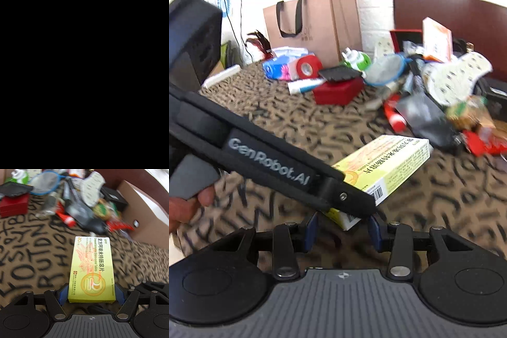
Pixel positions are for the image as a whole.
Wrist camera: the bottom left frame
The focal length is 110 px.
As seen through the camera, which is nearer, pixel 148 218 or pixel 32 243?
pixel 32 243

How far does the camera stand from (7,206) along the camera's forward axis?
170mm

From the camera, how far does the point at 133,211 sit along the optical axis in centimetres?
32.8

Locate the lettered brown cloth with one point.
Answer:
(15, 262)

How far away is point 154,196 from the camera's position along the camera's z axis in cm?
46.8

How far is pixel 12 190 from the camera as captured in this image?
7.28 inches

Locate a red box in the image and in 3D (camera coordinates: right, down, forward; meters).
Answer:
[14, 205], at (-0.156, -0.107, 0.180)

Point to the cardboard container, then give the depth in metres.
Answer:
[151, 220], 0.258 metres

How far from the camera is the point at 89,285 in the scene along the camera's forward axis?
0.446ft

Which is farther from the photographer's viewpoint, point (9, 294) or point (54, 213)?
point (54, 213)

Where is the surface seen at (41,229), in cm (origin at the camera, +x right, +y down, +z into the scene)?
(-9.1, -5.2, 20.9)

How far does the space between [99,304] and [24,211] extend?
25.1 centimetres

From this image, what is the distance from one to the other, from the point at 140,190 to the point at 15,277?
593mm

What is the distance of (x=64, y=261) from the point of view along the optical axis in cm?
18.6

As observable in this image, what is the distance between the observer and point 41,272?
158 mm

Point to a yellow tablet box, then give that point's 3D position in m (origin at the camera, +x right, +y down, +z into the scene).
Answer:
(92,265), at (0.012, 0.018, 0.153)

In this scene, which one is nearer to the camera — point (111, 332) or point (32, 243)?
point (111, 332)

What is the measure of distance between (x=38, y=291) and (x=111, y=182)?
526 millimetres

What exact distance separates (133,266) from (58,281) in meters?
0.189

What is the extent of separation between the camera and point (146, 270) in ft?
0.873

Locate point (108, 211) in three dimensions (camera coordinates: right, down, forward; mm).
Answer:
(61, -111, 261)
